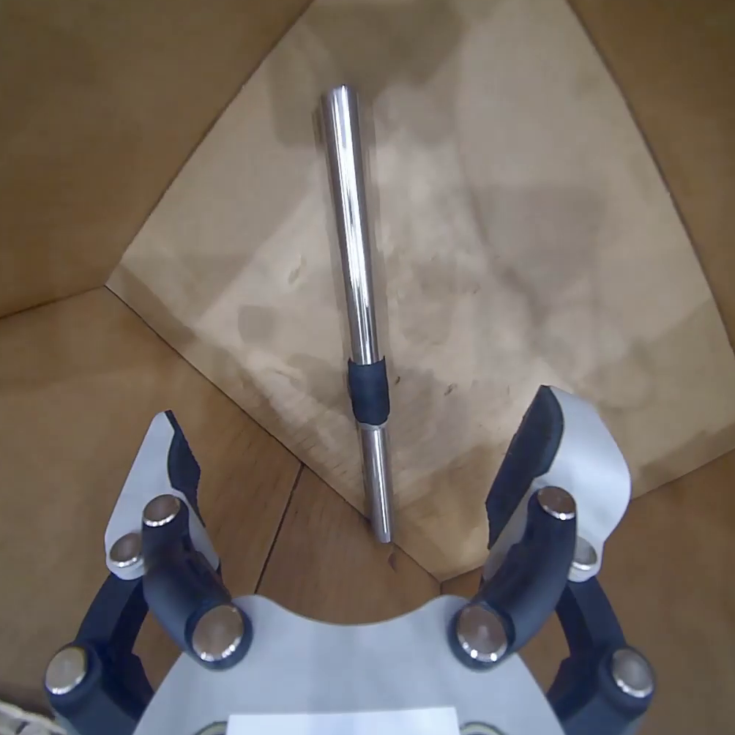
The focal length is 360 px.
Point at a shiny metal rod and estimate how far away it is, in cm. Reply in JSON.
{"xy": [347, 231], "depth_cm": 14.6}
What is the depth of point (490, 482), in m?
0.213
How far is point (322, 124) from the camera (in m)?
0.138
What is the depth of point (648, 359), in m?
0.170
